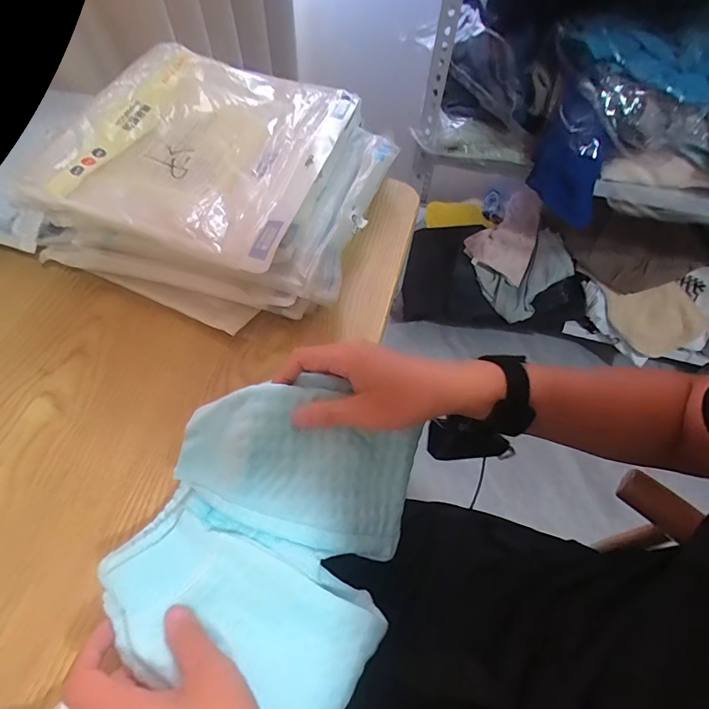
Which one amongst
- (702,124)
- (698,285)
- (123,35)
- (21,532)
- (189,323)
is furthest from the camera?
(698,285)

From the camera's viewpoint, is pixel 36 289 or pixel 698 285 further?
pixel 698 285

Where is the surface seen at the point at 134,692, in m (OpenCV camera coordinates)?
(-0.118, 0.181, 0.230)

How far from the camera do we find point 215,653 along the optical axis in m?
0.254

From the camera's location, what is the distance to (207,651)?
0.253 meters

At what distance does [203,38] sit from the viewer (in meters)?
0.755

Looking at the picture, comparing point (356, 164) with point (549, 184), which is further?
point (549, 184)

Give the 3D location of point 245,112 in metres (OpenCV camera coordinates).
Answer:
(-0.127, -0.282, 0.499)

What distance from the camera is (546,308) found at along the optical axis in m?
1.126

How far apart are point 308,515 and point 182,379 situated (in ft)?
0.580

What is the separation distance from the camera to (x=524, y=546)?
1.517 feet

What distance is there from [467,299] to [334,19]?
75.7cm

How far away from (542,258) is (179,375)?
0.978 m

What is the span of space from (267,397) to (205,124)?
0.351 m

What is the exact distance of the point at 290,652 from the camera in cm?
28.3

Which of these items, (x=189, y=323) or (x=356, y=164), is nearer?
(x=189, y=323)

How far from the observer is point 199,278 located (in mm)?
415

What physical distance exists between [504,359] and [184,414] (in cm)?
28.4

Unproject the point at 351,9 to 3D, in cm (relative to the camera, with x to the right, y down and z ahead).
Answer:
(-0.7, -78.1, 96.2)

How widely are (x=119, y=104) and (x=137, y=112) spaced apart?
20 millimetres

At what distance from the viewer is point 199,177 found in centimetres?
44.8

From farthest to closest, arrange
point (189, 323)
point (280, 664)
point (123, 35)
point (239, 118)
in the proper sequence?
point (123, 35) → point (239, 118) → point (189, 323) → point (280, 664)

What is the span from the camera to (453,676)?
13.18 inches
